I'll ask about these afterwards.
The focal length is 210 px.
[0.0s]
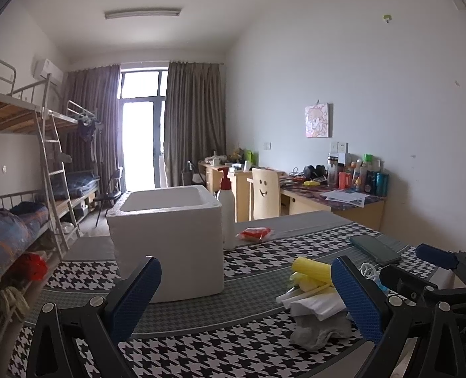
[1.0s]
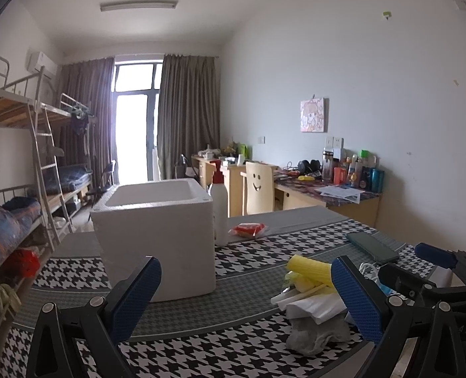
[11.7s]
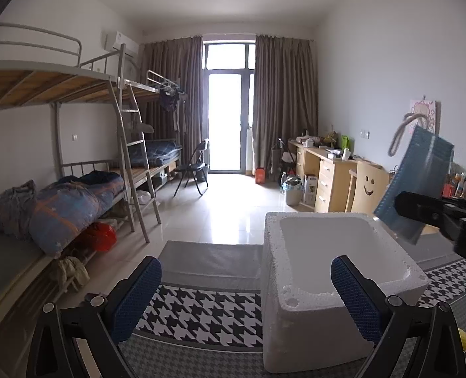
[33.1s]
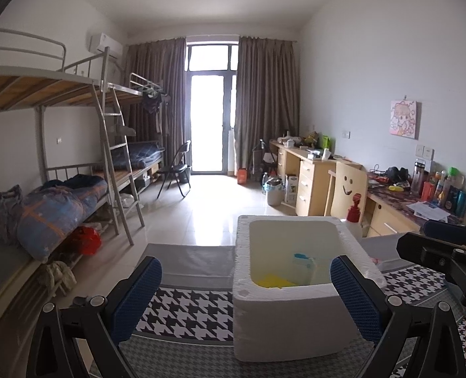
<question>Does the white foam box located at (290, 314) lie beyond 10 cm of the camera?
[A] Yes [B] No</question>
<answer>A</answer>
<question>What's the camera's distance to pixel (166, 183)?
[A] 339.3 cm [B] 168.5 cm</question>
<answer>A</answer>
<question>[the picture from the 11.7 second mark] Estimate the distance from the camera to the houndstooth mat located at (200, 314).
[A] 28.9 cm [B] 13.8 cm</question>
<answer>A</answer>
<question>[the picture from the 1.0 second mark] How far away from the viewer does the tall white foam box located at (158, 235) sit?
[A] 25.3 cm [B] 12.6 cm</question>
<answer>A</answer>
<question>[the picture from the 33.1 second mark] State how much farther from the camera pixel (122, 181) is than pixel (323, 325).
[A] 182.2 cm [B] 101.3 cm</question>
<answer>A</answer>
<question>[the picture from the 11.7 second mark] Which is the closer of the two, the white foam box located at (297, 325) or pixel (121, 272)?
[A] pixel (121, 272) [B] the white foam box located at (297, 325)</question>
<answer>B</answer>
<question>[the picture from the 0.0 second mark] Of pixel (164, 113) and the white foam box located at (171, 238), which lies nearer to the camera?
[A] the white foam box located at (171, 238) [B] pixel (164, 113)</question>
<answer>A</answer>
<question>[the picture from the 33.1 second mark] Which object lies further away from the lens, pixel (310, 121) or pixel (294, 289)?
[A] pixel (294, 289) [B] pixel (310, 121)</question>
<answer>B</answer>
